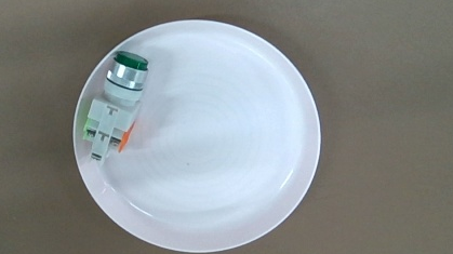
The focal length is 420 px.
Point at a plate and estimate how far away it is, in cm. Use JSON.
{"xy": [225, 162], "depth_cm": 33.2}
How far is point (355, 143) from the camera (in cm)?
32.3
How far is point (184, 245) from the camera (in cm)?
34.3
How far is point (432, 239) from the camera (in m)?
0.343
